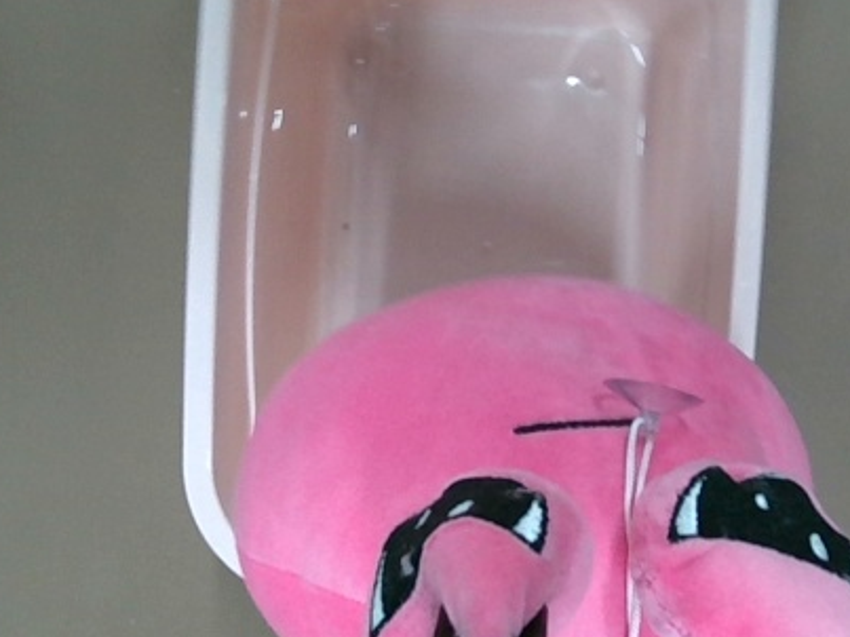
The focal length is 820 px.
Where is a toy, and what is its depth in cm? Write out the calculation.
Location: (503, 448)
Edges: (245, 458), (842, 533)
Span in pixels = sqrt((842 - 245)^2 + (533 - 458)^2) = 602 px
Real span ≈ 15.1 cm
Depth = focal length * real span / span in pixels = 820 * 15.1 / 602 = 20.6 cm
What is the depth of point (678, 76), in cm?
45.1
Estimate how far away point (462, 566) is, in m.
0.150
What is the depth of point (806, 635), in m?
0.154
